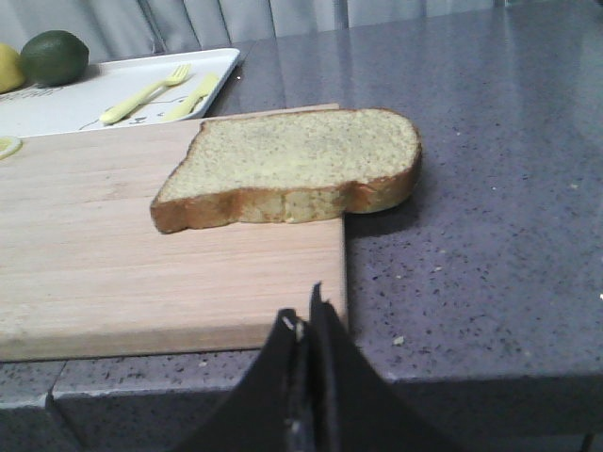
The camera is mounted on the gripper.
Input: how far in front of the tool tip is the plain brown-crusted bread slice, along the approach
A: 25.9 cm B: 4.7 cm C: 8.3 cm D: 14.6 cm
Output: D: 14.6 cm
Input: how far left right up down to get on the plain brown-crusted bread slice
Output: Left 0.7 cm, up 0.6 cm
